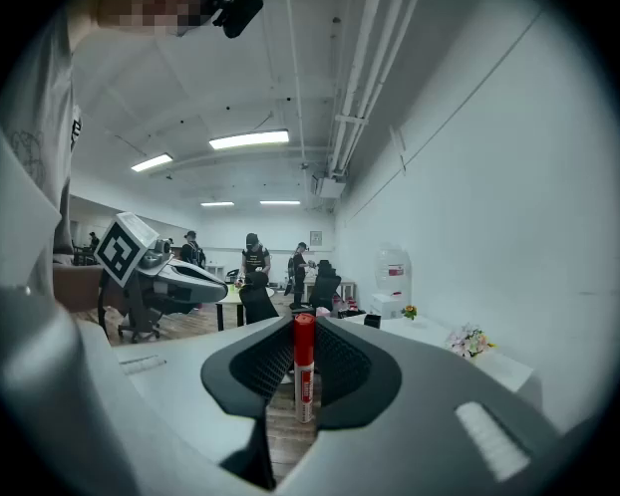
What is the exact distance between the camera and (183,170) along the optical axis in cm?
287.8

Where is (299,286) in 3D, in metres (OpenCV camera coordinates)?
(-0.208, 0.766, 2.951)

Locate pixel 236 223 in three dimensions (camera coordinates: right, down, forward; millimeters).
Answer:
(-2675, -888, 5144)

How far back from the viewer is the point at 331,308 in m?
2.214

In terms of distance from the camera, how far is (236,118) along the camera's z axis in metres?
1.879

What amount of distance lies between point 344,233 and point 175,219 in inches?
217.60

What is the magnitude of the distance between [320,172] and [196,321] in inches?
148.61

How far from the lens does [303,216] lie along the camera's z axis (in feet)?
17.226

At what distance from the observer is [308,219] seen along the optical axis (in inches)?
206.71

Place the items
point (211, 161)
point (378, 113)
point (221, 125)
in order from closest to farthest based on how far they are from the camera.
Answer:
point (378, 113) < point (221, 125) < point (211, 161)

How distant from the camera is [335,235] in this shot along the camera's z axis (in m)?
5.109

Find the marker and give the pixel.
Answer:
[305, 365]

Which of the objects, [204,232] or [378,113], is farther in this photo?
[204,232]

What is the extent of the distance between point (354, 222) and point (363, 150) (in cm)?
140.1

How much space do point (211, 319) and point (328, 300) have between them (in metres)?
2.162

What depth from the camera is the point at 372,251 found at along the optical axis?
84.30 inches

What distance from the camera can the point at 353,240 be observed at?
10.232 feet

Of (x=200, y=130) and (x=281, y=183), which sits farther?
(x=281, y=183)
